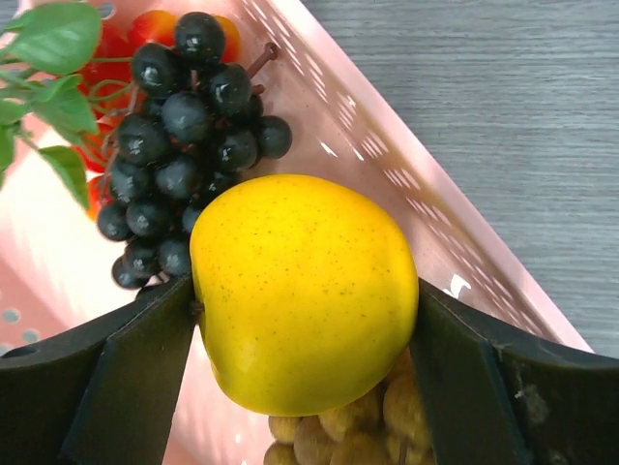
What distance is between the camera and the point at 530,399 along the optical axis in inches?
2.57

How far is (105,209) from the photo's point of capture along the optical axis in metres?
0.162

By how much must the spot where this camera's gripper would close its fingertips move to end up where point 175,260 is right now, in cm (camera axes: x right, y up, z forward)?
(-5.0, 0.8, 0.4)

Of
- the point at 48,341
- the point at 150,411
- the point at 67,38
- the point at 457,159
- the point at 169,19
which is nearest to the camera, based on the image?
the point at 48,341

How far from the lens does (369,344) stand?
10.7 cm

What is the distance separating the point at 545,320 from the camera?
4.18 inches

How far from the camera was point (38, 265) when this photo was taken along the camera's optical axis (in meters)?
0.213

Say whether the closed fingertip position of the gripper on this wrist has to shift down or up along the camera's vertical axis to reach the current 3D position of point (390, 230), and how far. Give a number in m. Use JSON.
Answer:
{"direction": "up", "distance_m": 0.020}

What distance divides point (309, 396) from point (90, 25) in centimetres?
14.4

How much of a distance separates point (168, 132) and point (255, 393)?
95 mm

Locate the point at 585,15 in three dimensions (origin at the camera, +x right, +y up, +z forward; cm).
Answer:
(12.1, 9.5, 16.2)

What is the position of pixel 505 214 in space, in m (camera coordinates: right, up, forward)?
(0.095, 0.011, 0.179)

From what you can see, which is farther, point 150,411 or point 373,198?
point 373,198

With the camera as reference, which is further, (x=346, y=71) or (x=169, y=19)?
(x=169, y=19)

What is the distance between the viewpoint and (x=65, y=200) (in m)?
0.203

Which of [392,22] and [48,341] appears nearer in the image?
[48,341]

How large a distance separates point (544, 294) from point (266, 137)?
0.373ft

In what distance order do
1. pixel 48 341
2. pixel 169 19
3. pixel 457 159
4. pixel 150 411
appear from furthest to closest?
pixel 457 159, pixel 169 19, pixel 150 411, pixel 48 341

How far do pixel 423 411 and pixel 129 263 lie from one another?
127mm

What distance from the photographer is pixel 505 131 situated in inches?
6.79

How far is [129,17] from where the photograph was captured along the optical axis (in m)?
0.163

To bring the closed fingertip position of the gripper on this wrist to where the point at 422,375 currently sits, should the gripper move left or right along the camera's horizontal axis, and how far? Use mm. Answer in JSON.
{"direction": "right", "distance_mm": 41}

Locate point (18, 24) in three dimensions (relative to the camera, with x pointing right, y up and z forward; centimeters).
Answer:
(-9.9, 7.3, 13.0)

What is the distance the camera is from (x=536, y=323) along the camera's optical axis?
0.116 metres

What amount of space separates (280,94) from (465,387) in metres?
0.145

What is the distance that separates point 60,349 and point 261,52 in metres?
0.149

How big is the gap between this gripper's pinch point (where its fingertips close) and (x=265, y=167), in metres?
0.067
